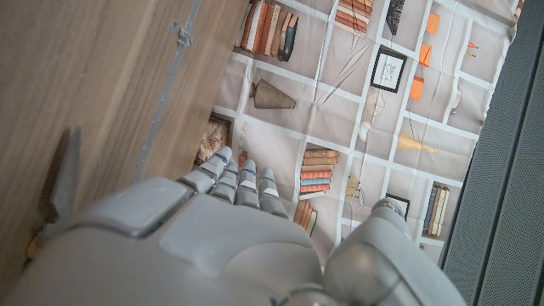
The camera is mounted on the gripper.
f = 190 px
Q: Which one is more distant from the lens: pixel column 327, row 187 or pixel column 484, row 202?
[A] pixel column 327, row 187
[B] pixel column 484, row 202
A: B
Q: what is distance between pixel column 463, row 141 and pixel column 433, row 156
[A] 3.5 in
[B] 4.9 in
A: B
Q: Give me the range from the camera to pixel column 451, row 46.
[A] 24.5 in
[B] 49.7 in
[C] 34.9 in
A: A
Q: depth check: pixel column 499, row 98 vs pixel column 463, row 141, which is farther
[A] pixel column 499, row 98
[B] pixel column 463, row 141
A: A
